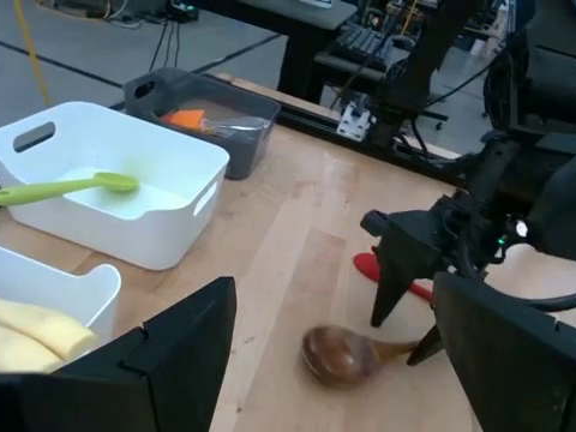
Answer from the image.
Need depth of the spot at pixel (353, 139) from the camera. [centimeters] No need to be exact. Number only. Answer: 72
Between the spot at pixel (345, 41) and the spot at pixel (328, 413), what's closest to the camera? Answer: spot at pixel (328, 413)
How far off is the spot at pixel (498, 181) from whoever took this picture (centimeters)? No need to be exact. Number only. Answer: 28
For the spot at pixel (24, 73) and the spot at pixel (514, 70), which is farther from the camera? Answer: spot at pixel (24, 73)
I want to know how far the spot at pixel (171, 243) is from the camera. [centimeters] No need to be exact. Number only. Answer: 36
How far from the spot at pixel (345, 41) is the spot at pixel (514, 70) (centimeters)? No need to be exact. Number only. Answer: 82
